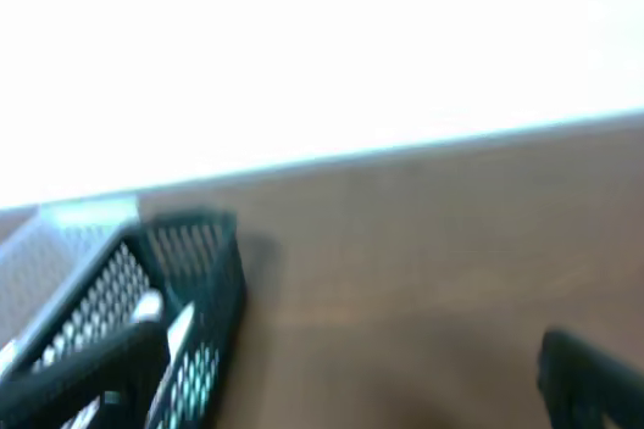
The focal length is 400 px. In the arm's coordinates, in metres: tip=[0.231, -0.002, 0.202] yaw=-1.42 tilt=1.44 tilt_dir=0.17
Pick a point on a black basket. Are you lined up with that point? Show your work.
Black basket: at (173, 255)
Going straight down, the gripper lands: below the picture
Error right in the picture ≈ -0.223 m
Error up in the picture ≈ 0.272 m
Picture right, in the arm's axes = (cos(yaw), sin(yaw)) = (cos(-1.42), sin(-1.42)) = (0.150, -0.989)
Picture up, in the arm's axes = (-sin(yaw), cos(yaw)) = (0.989, 0.150)
Move = error right × picture right + error up × picture up = -0.223 × (0.150, -0.989) + 0.272 × (0.989, 0.150) = (0.236, 0.261) m
Goal = tip + move = (0.231, -0.002) + (0.236, 0.261) = (0.467, 0.259) m
Distance to move = √(0.236² + 0.261²) = 0.352 m
Lined up (within 0.02 m)? 0.352 ≥ 0.02, so no
